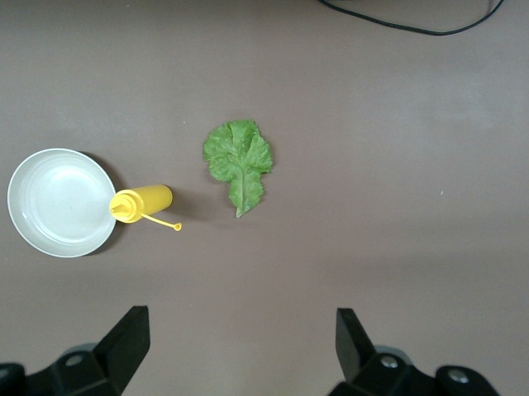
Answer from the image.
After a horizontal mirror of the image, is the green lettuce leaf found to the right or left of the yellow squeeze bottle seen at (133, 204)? left
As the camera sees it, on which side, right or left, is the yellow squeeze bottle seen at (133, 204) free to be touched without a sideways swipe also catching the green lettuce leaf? left
